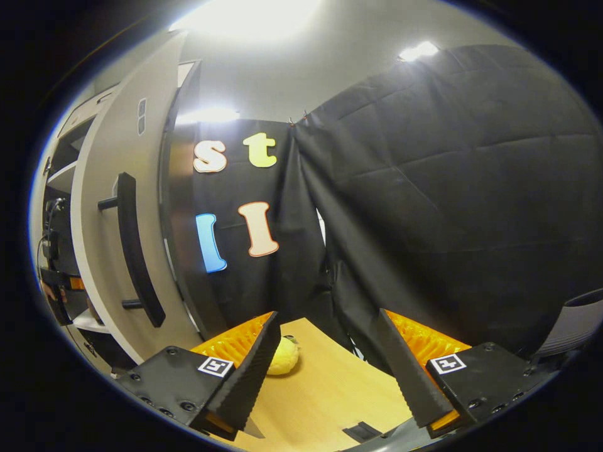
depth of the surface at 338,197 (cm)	96.0
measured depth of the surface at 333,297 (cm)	104.7
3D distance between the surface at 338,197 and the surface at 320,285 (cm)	55.5
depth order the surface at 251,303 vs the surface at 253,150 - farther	surface at 253,150
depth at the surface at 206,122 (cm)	95.7
